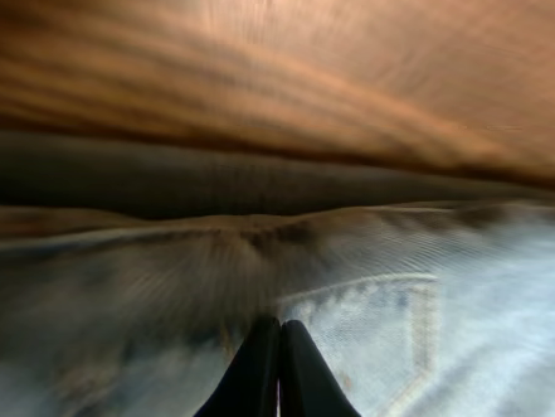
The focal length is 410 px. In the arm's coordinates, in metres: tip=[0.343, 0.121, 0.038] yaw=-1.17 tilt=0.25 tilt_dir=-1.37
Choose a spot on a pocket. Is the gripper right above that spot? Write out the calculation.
Pocket: at (369, 316)
Going straight down, the gripper lands at: (258, 268)
Error right in the image ≈ 0.036 m
Error up in the image ≈ -0.024 m
Image right, in the arm's axes = (cos(yaw), sin(yaw)) = (cos(-1.17), sin(-1.17)) = (0.390, -0.921)
Image up, in the arm's axes = (-sin(yaw), cos(yaw)) = (0.921, 0.390)
Move = error right × image right + error up × image up = 0.036 × (0.390, -0.921) + (-0.024) × (0.921, 0.390) = (-0.008, -0.043) m
New position = tip + move = (0.343, 0.121) + (-0.008, -0.043) = (0.335, 0.078) m
Length of the move = √((-0.008)² + (-0.043)²) = 0.044 m
Lined up (within 0.02 m)? 0.044 ≥ 0.02, so no
